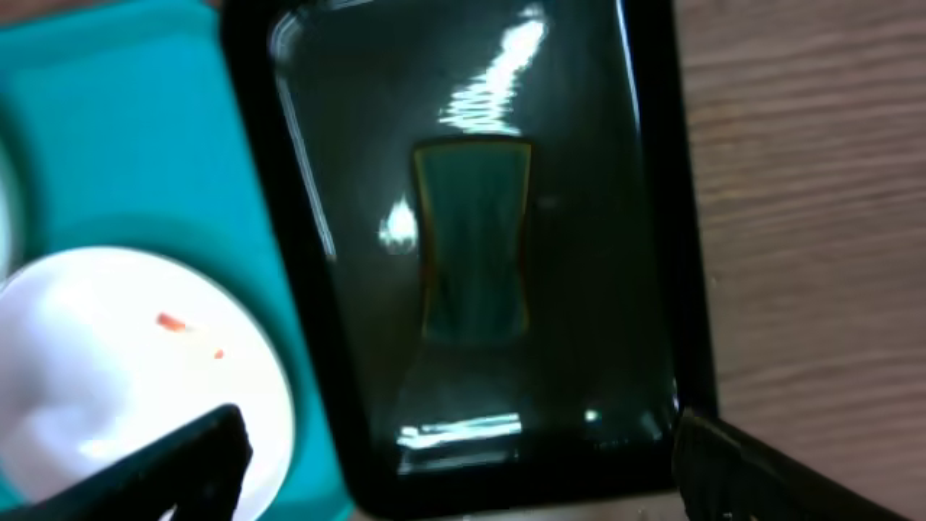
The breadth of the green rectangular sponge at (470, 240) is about five centimetres.
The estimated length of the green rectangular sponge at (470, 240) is eleven centimetres.
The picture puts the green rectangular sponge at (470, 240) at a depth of twenty-four centimetres.
